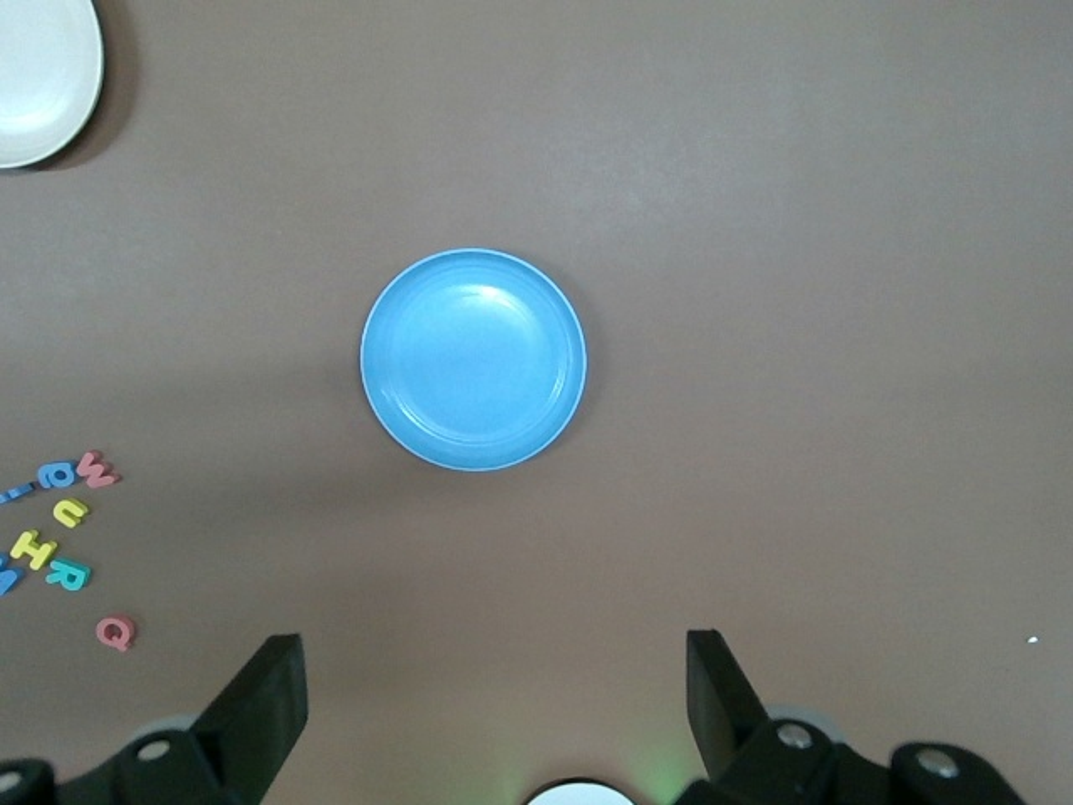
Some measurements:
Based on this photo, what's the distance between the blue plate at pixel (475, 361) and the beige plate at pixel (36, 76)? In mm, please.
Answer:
426 mm
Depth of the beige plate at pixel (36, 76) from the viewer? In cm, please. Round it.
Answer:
53 cm
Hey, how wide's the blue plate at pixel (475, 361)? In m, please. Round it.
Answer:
0.20 m
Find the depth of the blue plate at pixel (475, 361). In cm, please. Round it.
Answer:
59 cm
